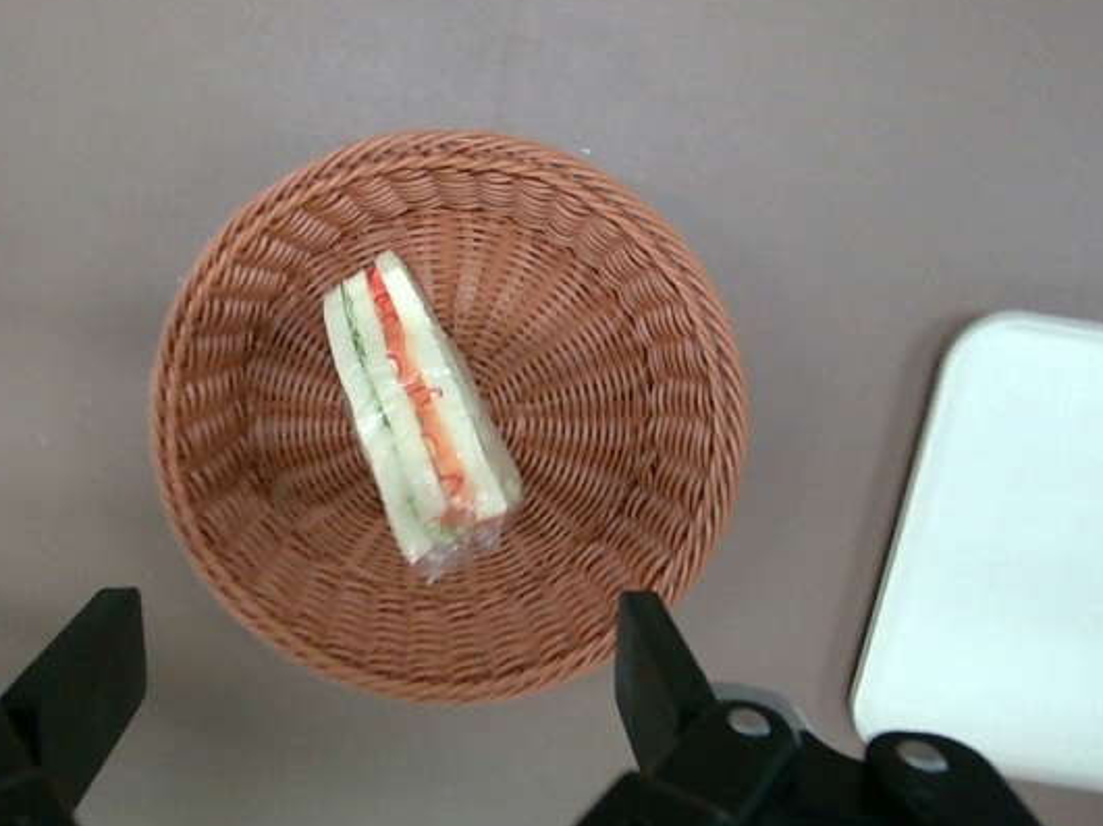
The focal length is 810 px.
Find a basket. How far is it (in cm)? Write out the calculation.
Position in the image: (607, 295)
Edges: (152, 416), (744, 416)
Size in the image = 744 - 152 = 592 px
True size ~ 28.9 cm
Depth = focal length * true size / size in the image = 810 * 28.9 / 592 = 39.5 cm
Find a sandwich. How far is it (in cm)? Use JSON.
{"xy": [416, 416], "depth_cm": 35.1}
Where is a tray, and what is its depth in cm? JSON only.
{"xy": [1004, 540], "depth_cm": 45.4}
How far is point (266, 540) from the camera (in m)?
0.439
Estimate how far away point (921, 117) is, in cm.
41.4
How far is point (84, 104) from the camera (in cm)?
42.2
